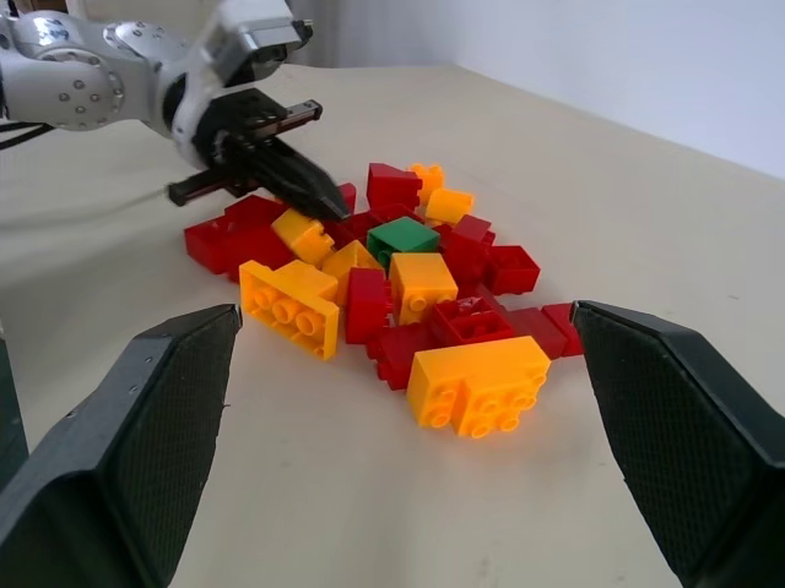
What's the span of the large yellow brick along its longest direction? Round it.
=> 6 centimetres
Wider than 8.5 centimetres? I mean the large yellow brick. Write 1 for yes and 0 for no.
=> 0
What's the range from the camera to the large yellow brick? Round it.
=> 21 centimetres
